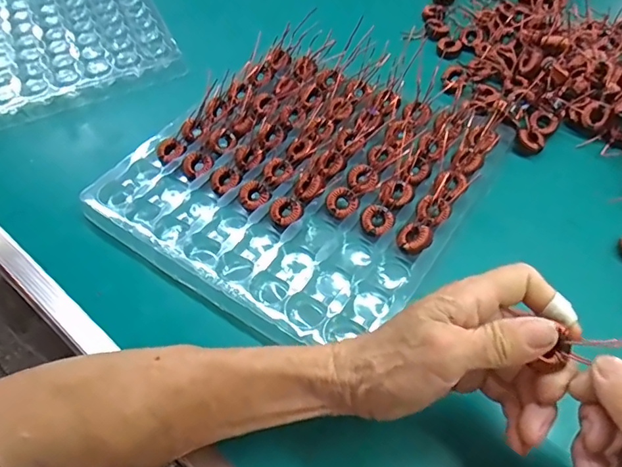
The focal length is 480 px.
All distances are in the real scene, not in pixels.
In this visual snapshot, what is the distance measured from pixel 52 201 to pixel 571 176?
0.48 metres

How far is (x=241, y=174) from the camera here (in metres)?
0.43

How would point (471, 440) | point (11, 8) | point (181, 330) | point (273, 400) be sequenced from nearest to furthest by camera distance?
point (273, 400) → point (471, 440) → point (181, 330) → point (11, 8)

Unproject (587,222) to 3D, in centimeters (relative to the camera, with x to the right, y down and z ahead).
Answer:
(23.2, -0.9, 40.6)

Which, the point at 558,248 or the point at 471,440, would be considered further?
the point at 558,248

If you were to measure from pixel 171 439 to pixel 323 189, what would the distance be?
0.748ft

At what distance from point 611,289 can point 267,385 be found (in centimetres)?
27.6

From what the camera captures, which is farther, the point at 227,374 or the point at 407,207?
the point at 407,207

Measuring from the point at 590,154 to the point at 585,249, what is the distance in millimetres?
111

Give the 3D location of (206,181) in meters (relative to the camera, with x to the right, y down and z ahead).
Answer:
(-0.094, -0.046, 0.434)

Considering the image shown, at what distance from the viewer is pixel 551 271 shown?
389 mm

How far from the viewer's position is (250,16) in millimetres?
638

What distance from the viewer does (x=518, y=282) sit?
0.26 m

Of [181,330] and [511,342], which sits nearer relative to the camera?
[511,342]

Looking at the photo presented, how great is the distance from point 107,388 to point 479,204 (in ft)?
1.06

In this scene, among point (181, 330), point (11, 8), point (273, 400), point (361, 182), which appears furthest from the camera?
point (11, 8)

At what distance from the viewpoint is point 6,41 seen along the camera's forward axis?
1.970 feet

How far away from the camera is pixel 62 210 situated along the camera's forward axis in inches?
17.40

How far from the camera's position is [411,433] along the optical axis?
312mm

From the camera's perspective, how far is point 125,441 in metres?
0.27

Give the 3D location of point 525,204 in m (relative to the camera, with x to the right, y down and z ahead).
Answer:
(0.189, -0.026, 0.425)

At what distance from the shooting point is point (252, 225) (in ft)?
1.31

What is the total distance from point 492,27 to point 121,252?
1.538 feet
